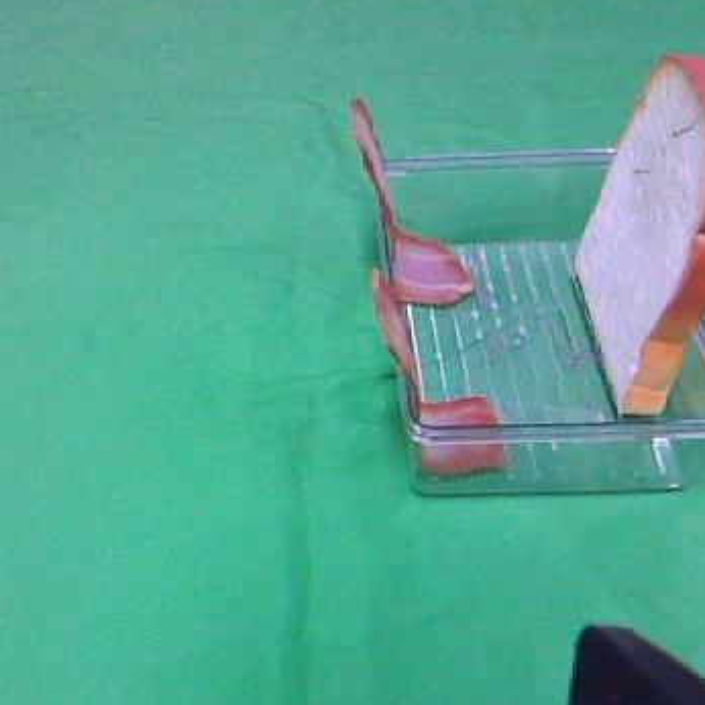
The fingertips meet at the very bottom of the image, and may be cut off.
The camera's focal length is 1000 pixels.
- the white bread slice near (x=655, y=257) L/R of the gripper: right
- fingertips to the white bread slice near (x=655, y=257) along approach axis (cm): 32.7
